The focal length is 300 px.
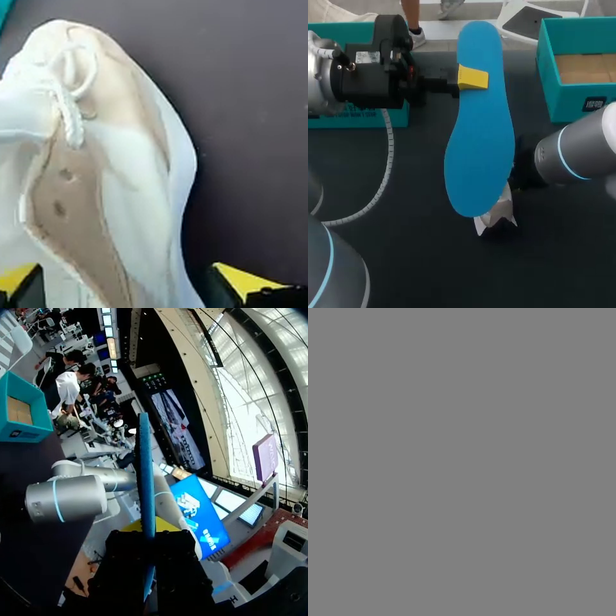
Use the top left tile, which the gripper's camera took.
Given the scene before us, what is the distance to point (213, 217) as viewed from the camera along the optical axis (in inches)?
6.58

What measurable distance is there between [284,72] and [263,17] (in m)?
0.052

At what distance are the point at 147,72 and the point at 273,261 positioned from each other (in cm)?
15.5

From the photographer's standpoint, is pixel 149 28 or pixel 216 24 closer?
pixel 216 24

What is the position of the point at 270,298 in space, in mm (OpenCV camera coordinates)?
(36, 43, 78)

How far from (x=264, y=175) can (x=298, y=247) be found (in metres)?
0.046

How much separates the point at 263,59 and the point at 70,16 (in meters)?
0.202

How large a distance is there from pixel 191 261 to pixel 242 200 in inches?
1.78

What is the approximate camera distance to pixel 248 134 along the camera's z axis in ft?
0.574

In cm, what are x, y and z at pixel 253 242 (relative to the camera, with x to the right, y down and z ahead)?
(5.6, 4.8, 15.4)

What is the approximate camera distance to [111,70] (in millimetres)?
146

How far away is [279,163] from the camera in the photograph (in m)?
0.162

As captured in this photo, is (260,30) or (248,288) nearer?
(248,288)

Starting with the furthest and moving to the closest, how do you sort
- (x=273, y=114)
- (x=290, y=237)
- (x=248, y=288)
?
1. (x=273, y=114)
2. (x=290, y=237)
3. (x=248, y=288)

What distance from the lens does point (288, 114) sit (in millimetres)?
169

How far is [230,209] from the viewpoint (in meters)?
0.165

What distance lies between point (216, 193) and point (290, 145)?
0.172 ft

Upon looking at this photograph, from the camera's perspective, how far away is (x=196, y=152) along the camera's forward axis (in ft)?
0.602

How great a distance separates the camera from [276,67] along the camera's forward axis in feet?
0.595

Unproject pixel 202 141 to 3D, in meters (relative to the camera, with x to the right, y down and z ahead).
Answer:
(0.030, -0.008, 0.185)

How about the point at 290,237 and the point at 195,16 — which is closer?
the point at 290,237

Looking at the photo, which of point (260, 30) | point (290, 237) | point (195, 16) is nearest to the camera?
point (290, 237)

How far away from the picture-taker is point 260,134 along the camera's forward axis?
0.565 ft
